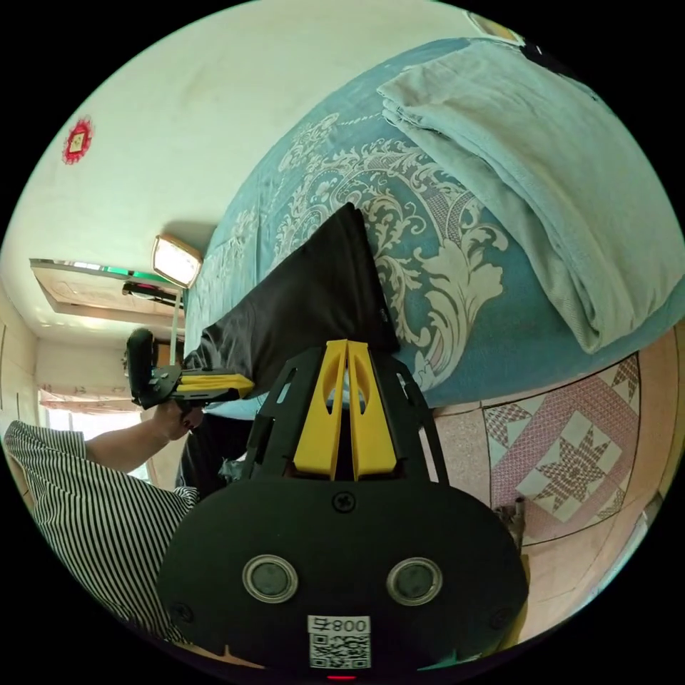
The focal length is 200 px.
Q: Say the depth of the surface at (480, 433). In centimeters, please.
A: Approximately 76.6 cm.
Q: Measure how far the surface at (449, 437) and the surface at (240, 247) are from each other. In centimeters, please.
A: That's roughly 123.1 cm.
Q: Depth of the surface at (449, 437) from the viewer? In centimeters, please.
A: Its depth is about 85.8 cm.
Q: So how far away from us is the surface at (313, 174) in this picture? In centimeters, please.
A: About 38.6 cm from the camera.
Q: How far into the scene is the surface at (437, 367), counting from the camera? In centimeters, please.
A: Roughly 20.9 cm.
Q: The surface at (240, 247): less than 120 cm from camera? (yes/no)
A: yes
